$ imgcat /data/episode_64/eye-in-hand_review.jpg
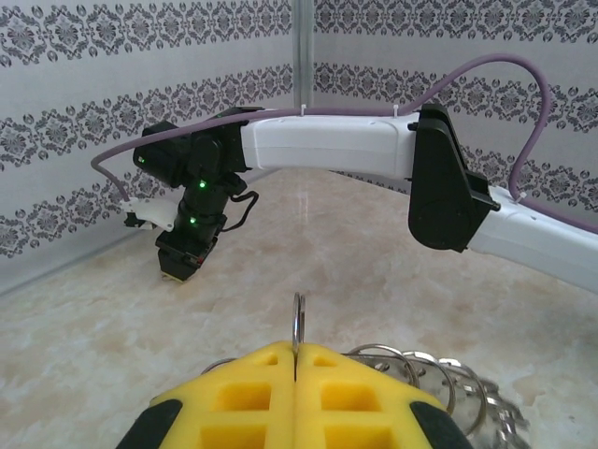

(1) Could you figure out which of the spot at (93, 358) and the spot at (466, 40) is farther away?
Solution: The spot at (466, 40)
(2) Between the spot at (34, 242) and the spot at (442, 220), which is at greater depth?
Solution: The spot at (34, 242)
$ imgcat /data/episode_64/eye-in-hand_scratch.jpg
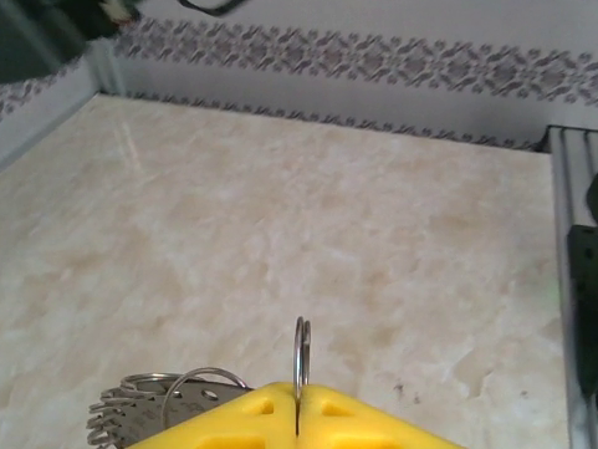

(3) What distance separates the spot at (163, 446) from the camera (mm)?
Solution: Approximately 68 mm
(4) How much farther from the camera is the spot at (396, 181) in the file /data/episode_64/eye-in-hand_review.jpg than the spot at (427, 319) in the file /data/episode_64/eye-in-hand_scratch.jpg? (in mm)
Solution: 448 mm
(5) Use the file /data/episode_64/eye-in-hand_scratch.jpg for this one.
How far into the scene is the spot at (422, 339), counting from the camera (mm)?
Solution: Approximately 435 mm
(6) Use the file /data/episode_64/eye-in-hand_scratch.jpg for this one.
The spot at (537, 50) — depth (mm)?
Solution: Approximately 620 mm
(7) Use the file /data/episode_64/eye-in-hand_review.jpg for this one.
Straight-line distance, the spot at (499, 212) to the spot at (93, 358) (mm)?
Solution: Approximately 483 mm
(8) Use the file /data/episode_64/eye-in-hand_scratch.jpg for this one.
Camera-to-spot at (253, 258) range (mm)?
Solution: Approximately 521 mm
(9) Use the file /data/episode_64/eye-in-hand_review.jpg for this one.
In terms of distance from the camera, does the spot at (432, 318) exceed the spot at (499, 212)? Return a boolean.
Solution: True
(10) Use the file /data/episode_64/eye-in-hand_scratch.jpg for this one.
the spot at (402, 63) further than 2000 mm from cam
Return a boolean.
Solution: False
